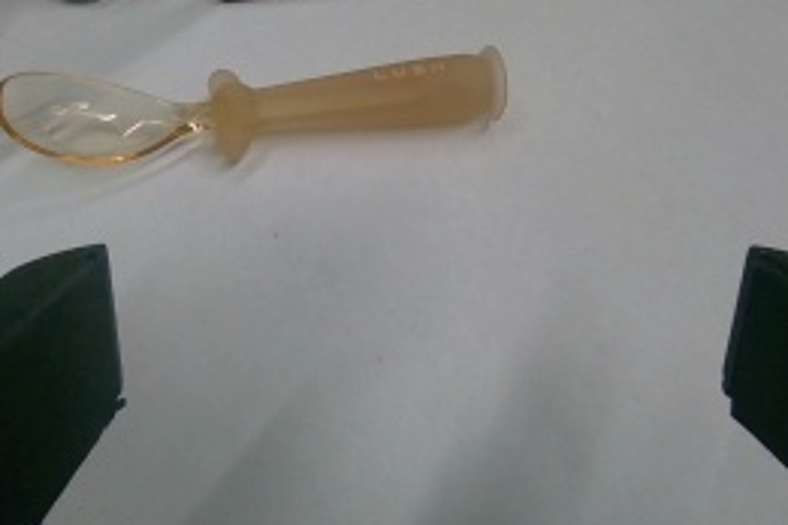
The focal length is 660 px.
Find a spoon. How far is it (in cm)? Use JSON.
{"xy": [80, 119], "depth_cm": 17.6}
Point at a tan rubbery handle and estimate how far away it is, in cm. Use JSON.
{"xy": [436, 92], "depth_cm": 18.1}
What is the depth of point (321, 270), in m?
0.156
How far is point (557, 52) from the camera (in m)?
0.219
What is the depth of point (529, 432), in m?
0.137
